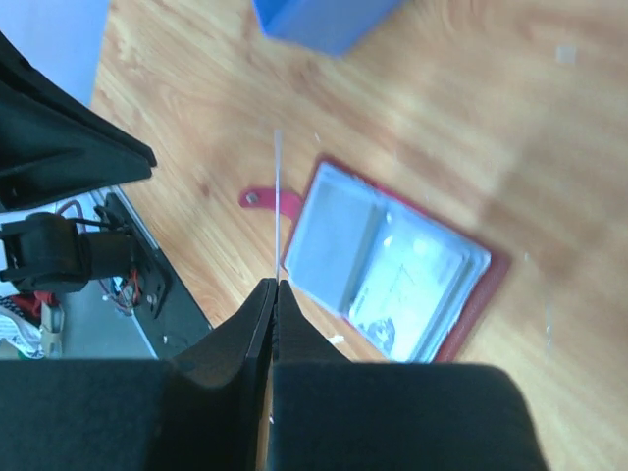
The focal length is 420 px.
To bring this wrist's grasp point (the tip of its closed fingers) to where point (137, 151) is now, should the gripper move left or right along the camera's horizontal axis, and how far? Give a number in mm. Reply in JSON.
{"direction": "left", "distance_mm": 83}

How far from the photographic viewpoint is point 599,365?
0.714 feet

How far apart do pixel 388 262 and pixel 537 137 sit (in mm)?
113

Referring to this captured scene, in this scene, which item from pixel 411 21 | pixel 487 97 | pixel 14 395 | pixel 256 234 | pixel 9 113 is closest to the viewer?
pixel 14 395

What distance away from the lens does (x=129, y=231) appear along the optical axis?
0.549m

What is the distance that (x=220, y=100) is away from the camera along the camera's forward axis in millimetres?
415

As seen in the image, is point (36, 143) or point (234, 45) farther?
point (234, 45)

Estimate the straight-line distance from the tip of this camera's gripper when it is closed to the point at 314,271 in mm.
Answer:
179

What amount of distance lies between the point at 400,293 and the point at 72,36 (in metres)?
0.633

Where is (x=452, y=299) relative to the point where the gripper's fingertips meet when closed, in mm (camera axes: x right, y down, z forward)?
(96, 19, 106)

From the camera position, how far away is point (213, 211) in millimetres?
434

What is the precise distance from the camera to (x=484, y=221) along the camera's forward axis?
0.250 metres

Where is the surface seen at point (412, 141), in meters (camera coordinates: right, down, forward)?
(0.064, -0.061, 0.278)

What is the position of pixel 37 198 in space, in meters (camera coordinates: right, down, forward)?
(-0.152, -0.020, 0.222)

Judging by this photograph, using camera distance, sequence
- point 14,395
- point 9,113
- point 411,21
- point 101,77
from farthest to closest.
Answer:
point 101,77 > point 411,21 > point 9,113 > point 14,395

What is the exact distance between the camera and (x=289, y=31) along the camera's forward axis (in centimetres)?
26.2

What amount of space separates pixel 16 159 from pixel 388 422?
25.1 cm

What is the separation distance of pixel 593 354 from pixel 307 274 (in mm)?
187

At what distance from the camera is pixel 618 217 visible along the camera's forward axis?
20.8 cm

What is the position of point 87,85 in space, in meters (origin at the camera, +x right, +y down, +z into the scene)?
(-0.375, -0.248, 0.673)

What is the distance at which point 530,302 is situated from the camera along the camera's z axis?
0.777 ft

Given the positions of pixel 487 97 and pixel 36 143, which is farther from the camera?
pixel 487 97

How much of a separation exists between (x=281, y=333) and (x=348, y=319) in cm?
22.7

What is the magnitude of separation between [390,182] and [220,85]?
0.221 metres

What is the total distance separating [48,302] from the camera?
2.558 ft

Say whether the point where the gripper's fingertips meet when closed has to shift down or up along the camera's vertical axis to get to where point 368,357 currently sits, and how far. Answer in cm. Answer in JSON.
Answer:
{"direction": "down", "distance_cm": 7.1}

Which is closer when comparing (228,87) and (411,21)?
(411,21)
